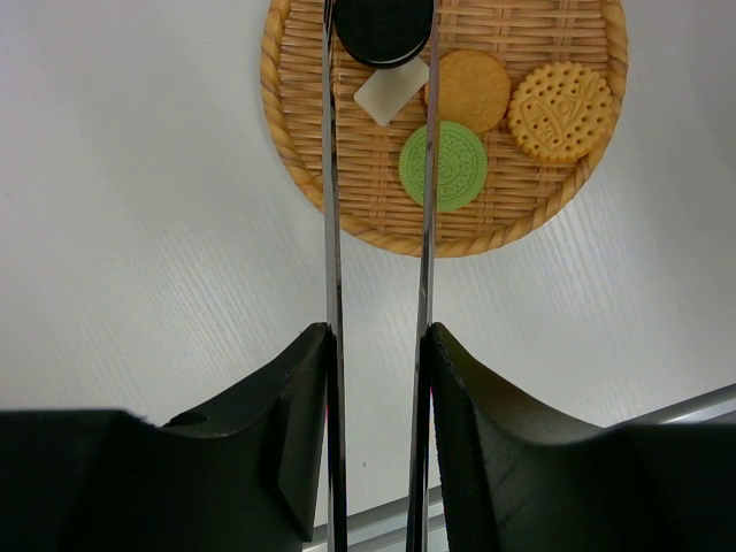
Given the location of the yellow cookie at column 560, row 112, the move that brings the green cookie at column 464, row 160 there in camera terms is 5 cm right, 2 cm up and 1 cm back.
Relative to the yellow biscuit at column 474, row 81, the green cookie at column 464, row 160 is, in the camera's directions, 1 cm left, 4 cm down and 0 cm forward.
